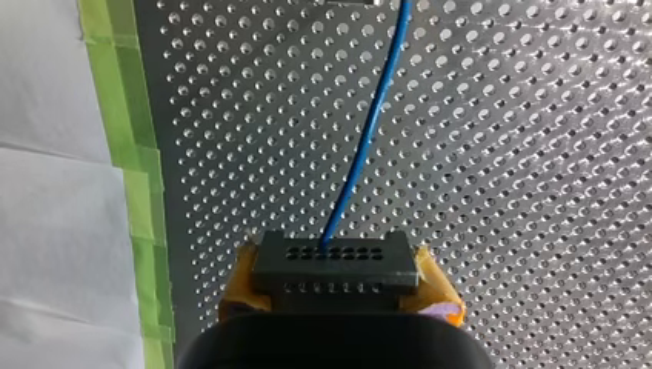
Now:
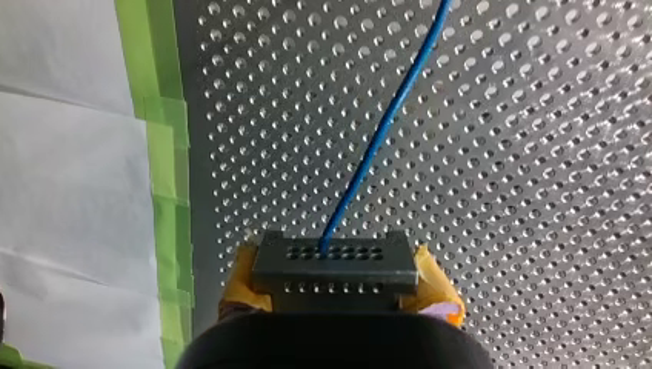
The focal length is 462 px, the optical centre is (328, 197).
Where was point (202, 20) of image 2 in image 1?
[170, 77]
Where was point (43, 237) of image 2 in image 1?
[29, 280]
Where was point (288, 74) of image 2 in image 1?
[250, 122]
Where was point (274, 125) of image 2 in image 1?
[241, 168]
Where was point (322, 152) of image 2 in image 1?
[286, 191]
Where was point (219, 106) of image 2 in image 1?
[189, 153]
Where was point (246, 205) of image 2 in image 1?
[220, 242]
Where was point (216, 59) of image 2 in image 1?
[184, 111]
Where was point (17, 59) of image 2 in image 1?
[1, 116]
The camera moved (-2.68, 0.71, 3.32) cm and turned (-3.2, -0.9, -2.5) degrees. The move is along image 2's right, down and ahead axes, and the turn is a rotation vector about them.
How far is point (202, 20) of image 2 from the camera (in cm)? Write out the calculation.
Same point in image 1: (170, 77)
Lens distortion: small
With the camera's turn undone = (170, 77) rotated by (3.2, 0.9, 2.5) degrees = (182, 43)
Disparity in y = 43 − 20 = 23 px
Pixels from centre = 43 − 197 = -154 px
Depth = (focal length × move down − pixels from centre × move ahead) ÷ disparity = (462 × 0.71 − (-154) × 3.32) ÷ 23 = (328.02 − (-511.28)) ÷ 23 = 839.3 ÷ 23 = 36.5 cm
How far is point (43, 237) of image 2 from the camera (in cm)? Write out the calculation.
Same point in image 1: (29, 280)
Lens distortion: small
With the camera's turn undone = (29, 280) rotated by (3.2, 0.9, 2.5) degrees = (39, 240)
Disparity in x = 39 − 43 = -4 px, too small to triangulate
Depth ≈ 56.1 cm
